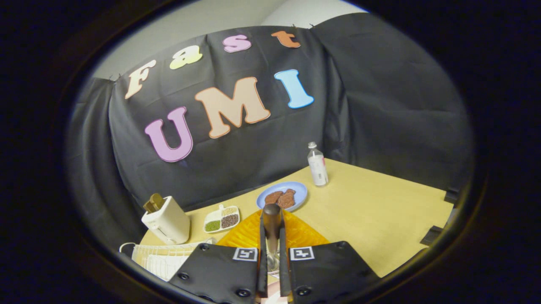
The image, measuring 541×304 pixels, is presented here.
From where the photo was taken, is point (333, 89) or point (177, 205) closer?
point (177, 205)

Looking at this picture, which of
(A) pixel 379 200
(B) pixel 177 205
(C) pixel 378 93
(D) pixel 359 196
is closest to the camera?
(A) pixel 379 200

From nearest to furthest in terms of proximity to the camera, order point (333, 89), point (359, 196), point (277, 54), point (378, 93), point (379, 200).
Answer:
point (379, 200) → point (359, 196) → point (378, 93) → point (277, 54) → point (333, 89)

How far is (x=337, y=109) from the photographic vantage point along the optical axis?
0.923m

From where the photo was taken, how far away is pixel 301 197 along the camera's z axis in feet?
1.680

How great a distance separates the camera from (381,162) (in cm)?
83.7

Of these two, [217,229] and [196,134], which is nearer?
[217,229]

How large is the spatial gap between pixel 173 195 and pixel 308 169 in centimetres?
88.9

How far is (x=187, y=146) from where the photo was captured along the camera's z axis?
0.684m

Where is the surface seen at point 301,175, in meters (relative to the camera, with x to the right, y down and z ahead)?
(0.152, 0.113, 0.737)

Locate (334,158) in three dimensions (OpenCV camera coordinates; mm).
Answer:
(458, 7, 980)

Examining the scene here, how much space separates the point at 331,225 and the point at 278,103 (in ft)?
2.665

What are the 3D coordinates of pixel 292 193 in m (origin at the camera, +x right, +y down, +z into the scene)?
(0.080, 0.170, 0.558)

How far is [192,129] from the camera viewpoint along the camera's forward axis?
684mm

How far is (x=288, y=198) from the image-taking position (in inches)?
20.70

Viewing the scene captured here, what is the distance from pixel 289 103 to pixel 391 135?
76.4 centimetres

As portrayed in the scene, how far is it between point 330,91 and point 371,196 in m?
0.915

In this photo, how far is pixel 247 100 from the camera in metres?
0.762

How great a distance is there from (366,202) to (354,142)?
2.665 ft

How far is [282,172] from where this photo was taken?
0.891m

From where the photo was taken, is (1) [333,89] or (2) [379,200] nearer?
(2) [379,200]

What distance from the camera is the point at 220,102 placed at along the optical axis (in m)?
0.710

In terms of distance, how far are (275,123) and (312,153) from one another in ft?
1.320
